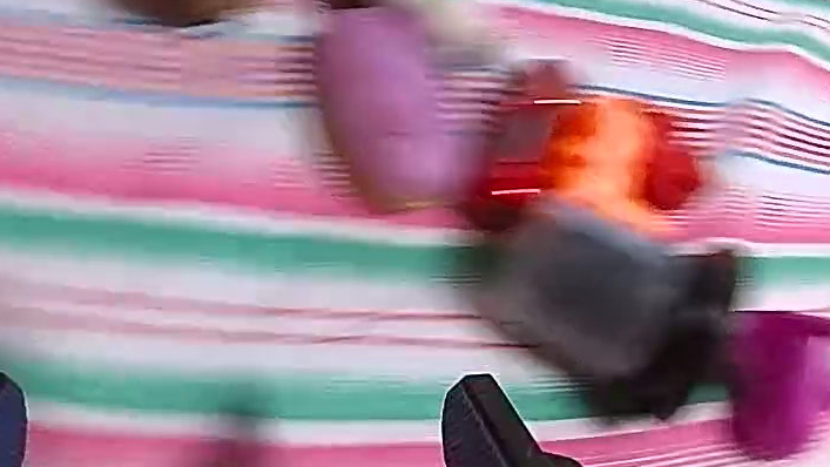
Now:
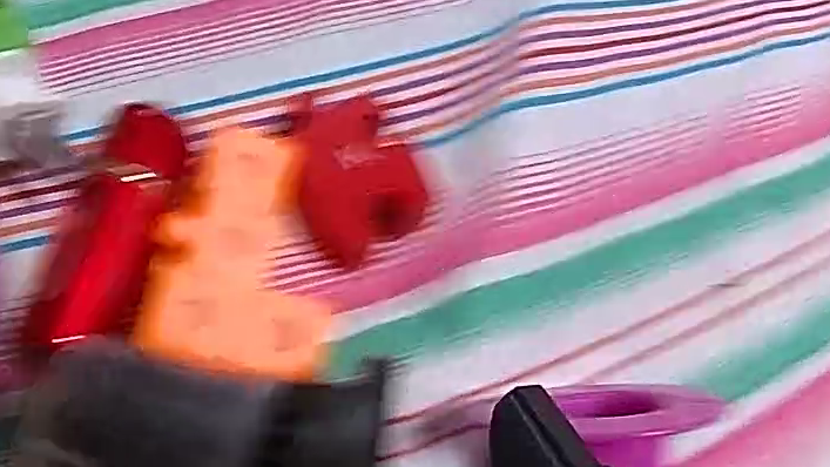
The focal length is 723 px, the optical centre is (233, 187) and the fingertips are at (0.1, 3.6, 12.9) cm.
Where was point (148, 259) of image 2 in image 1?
[556, 165]
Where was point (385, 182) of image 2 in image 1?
[683, 167]
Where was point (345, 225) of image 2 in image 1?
[661, 188]
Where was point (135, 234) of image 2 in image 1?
[546, 145]
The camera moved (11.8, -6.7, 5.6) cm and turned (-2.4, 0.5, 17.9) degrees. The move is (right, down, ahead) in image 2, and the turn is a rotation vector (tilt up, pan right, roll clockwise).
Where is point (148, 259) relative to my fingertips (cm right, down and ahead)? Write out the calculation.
In image 1: (556, 165)
Lens distortion: too large to triangulate
Depth by eye ≈ 16.6 cm
Right of the camera = (x − centre x) × depth / focal length = (148 − 233) × 16.6 / 723 = -2.0 cm
Down from the camera = (y − centre y) × depth / focal length = (259 − 187) × 16.6 / 723 = 1.7 cm
Offset = (right, down, depth) − fingertips = (-2.0, 1.7, 16.6) − (0.1, 3.6, 12.9) = (-2.1, -1.9, 3.7) cm
Would the fingertips close on that exact spot? no
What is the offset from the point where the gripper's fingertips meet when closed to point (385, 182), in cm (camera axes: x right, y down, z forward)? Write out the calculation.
In image 1: (683, 167)
Lens distortion: too large to triangulate
Depth by eye ≈ 17.7 cm
Right of the camera = (x − centre x) × depth / focal length = (385 − 233) × 17.7 / 723 = 3.7 cm
Down from the camera = (y − centre y) × depth / focal length = (182 − 187) × 17.7 / 723 = -0.1 cm
Offset = (right, down, depth) − fingertips = (3.7, -0.1, 17.7) − (0.1, 3.6, 12.9) = (3.6, -3.7, 4.8) cm
Would the fingertips close on that exact spot? no
